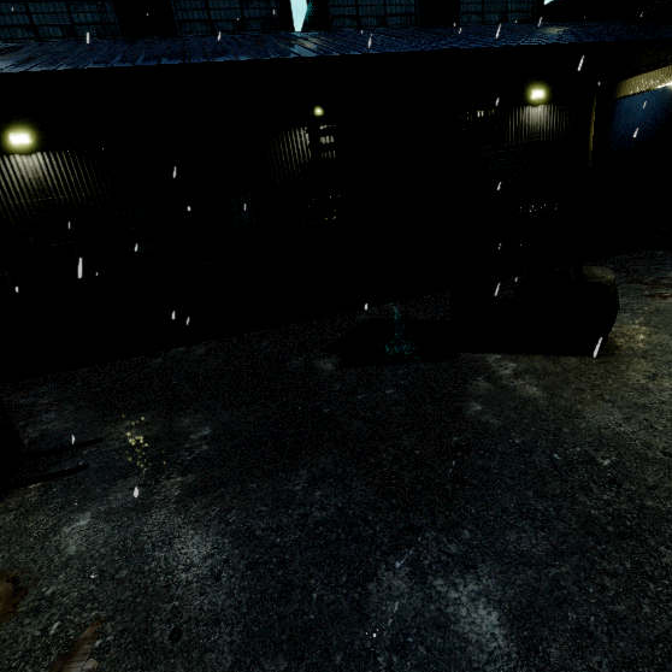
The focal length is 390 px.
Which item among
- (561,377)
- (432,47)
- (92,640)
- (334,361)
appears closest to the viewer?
(92,640)

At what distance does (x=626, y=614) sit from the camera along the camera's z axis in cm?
251

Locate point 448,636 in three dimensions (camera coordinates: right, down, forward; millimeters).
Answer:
(758, 2012, 2565)

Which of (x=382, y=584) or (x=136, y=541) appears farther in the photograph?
(x=136, y=541)

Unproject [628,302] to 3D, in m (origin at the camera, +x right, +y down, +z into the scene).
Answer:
(6.03, -0.67, 7.76)

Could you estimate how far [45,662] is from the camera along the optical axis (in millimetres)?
2826

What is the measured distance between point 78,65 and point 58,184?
646cm

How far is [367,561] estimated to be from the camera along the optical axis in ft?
10.4

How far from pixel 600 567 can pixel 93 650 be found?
12.4 feet

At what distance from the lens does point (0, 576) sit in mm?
3614

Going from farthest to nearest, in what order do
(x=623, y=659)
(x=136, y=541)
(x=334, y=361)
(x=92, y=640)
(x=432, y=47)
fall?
(x=432, y=47)
(x=334, y=361)
(x=136, y=541)
(x=92, y=640)
(x=623, y=659)

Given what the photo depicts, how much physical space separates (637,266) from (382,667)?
11660 millimetres

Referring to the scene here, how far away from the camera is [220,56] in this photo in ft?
27.6

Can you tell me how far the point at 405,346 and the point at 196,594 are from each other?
203 inches

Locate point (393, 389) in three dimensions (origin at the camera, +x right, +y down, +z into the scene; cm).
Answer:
(87, 81, 579)

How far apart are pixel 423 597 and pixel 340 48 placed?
10.8m

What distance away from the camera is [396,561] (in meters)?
3.13

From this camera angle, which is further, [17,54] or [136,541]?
[17,54]

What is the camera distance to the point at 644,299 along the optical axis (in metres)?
7.82

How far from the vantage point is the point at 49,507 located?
4.41 m

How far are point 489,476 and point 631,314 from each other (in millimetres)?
5548

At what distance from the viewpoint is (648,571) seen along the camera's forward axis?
275 centimetres

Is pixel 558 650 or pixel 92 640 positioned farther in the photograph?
pixel 92 640
